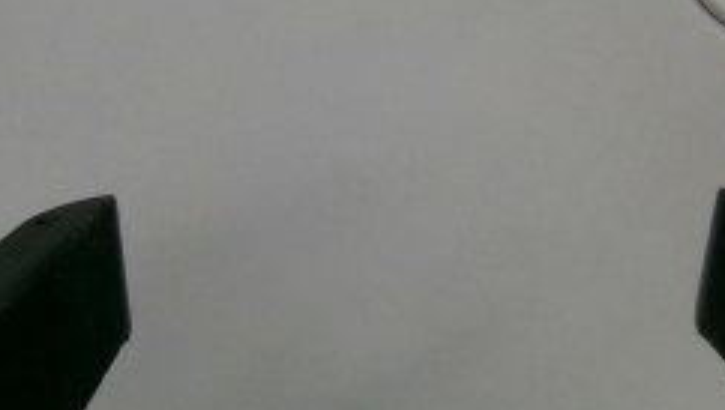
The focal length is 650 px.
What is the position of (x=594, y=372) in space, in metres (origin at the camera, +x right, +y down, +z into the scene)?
(0.059, 0.043, 0.168)

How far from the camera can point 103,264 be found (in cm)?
8.8

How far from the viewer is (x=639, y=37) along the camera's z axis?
0.911ft

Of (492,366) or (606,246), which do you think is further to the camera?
(606,246)

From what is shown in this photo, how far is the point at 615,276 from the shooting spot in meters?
0.19

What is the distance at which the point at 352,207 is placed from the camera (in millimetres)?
199

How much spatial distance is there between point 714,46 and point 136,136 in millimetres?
238

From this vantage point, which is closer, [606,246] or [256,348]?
[256,348]

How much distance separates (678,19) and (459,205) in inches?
6.45

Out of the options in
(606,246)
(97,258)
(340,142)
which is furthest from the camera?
(340,142)

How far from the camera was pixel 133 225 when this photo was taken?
0.19 meters

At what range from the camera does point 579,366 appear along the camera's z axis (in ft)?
0.56

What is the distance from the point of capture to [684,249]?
0.20 metres

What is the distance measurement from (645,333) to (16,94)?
0.21 metres

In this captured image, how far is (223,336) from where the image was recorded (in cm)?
16.6

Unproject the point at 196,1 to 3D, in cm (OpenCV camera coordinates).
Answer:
(-7.0, -8.5, 26.8)

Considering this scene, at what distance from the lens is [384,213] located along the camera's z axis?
0.20 m

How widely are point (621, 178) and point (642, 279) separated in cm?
4.2

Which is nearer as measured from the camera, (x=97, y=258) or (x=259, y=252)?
(x=97, y=258)

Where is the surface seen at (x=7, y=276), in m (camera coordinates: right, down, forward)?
(-0.040, 0.008, 0.071)

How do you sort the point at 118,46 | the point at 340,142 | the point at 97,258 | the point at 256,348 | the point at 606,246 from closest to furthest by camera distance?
the point at 97,258, the point at 256,348, the point at 606,246, the point at 340,142, the point at 118,46

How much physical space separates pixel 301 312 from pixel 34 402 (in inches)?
4.05

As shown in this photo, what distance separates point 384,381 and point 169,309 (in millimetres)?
59
